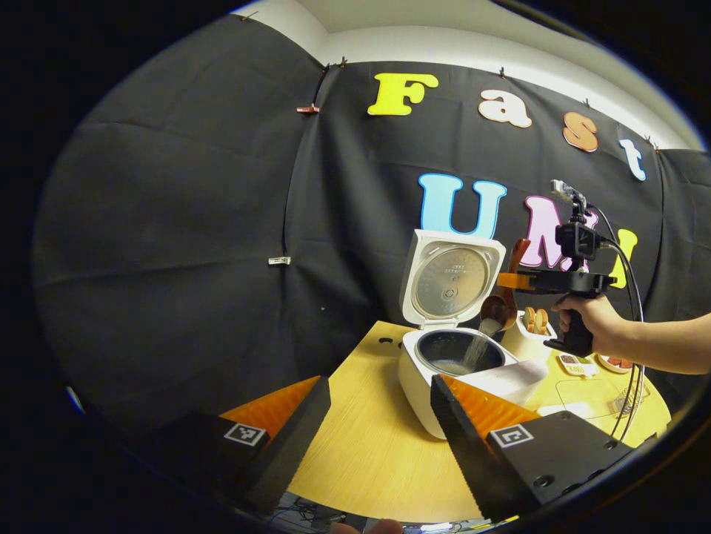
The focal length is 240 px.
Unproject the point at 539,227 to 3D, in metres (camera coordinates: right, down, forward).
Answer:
(0.688, -0.179, 0.689)

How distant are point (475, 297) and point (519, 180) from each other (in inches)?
22.94

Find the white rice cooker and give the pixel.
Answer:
(455, 357)

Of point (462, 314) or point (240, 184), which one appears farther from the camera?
point (240, 184)

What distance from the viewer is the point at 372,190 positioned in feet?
2.806

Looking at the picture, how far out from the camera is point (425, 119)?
0.743 meters

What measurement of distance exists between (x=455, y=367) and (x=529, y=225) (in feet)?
2.136

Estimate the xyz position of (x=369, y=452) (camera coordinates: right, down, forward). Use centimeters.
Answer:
(1.3, 36.9, 29.5)

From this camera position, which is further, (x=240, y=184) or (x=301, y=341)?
(x=301, y=341)

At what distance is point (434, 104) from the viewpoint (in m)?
0.716

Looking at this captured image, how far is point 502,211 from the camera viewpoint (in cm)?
73.3

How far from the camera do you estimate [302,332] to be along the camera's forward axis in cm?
102.5

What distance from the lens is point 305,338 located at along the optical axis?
103.1 cm

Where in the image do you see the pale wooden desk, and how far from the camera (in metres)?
[362,445], 0.315 metres

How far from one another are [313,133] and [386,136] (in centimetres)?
31.1

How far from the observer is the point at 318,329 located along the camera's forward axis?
1025mm

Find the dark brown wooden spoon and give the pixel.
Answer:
[499,308]

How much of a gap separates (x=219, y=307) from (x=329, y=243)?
50.2 cm

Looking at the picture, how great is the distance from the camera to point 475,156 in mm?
725

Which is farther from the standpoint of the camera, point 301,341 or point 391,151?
point 301,341
